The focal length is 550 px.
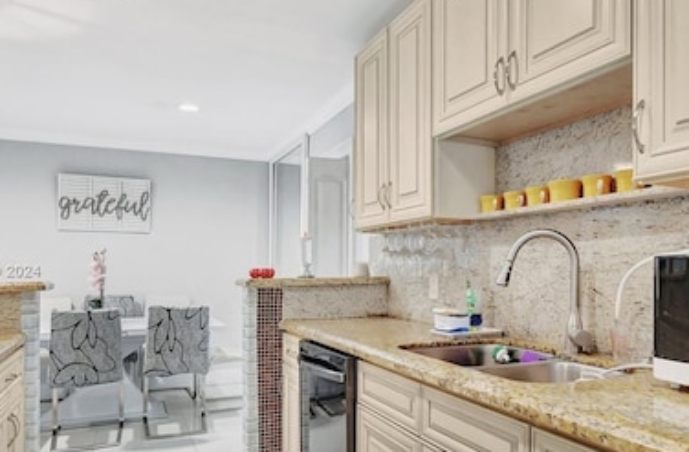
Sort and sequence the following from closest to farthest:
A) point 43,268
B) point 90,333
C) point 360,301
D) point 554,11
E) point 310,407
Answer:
point 554,11 < point 310,407 < point 360,301 < point 90,333 < point 43,268

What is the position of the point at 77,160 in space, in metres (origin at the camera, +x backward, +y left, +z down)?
(-5.89, 2.64, -0.63)

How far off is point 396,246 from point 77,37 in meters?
2.14

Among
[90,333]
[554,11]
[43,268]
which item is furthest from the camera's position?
[43,268]

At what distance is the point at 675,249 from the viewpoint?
153 cm

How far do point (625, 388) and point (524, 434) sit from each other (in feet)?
0.91

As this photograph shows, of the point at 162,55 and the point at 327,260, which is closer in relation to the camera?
the point at 162,55

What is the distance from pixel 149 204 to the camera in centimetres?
602

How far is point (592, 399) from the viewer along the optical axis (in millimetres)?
1105

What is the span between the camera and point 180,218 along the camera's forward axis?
6.14 metres

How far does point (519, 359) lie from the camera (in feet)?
6.37

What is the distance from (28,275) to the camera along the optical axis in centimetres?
558

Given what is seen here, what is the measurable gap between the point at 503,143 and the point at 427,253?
29.5 inches

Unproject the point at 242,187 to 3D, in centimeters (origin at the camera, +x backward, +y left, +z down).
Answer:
(-639, 111, -41)

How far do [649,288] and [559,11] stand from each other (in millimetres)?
868

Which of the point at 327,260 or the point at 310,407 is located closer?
the point at 310,407

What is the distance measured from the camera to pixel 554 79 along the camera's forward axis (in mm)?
1647

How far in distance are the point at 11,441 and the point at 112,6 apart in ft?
6.74

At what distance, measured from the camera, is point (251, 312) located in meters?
2.95

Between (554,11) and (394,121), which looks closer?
(554,11)

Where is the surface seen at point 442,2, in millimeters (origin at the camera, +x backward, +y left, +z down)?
(-2267, -400, -883)

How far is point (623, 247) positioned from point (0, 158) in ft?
19.0

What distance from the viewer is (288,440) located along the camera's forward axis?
9.13ft
